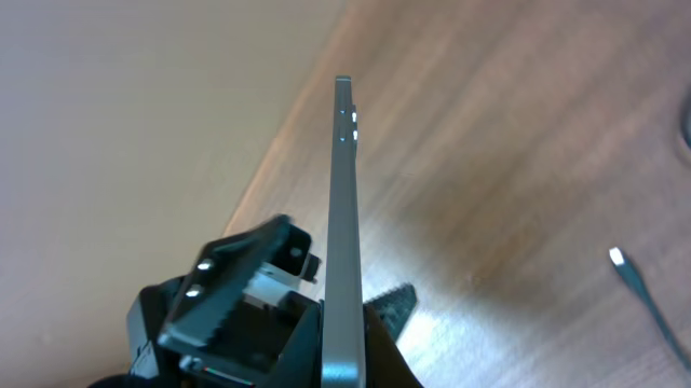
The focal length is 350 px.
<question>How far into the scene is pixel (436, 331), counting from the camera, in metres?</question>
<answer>0.405 m.</answer>
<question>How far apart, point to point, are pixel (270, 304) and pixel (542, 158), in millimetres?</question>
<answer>289 mm.</answer>
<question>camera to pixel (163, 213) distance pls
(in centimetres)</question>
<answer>57.6 cm.</answer>
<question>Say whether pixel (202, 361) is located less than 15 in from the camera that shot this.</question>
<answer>Yes.</answer>
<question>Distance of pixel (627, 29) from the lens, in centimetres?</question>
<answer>30.5 cm.</answer>
